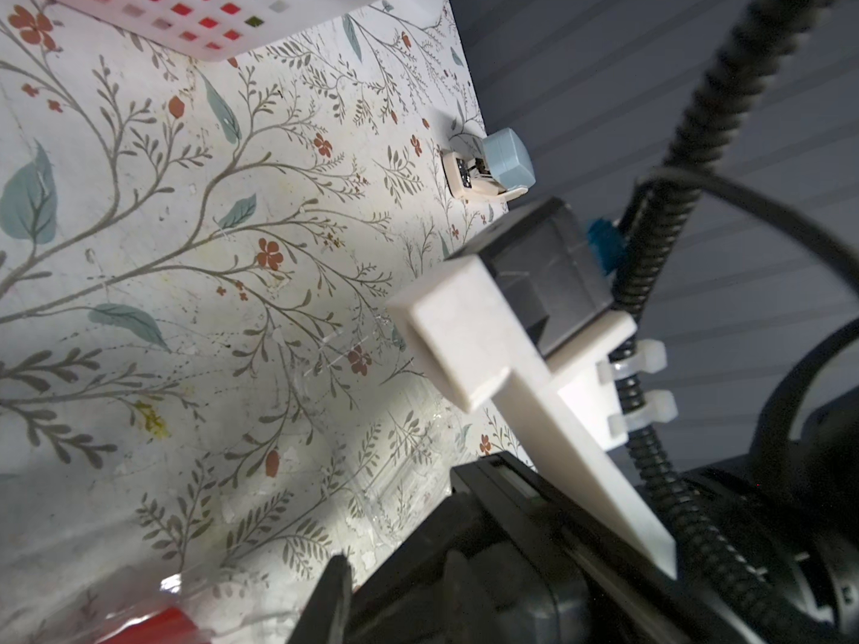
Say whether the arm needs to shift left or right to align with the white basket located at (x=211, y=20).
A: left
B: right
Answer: A
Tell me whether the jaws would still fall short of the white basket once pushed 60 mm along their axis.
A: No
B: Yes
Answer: B
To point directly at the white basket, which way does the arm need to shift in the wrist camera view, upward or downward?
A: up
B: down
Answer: A
